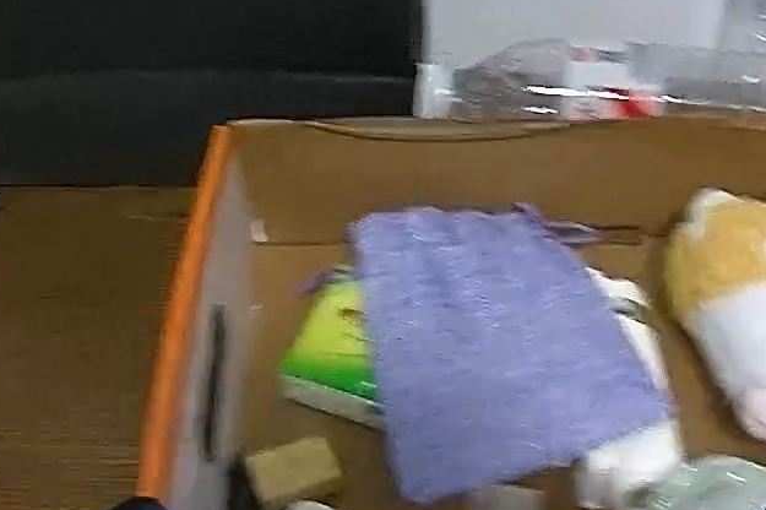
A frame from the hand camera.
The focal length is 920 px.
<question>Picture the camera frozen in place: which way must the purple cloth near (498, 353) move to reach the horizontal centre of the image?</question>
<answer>left</answer>
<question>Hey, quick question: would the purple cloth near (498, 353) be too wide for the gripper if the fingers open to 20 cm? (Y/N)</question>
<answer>N</answer>
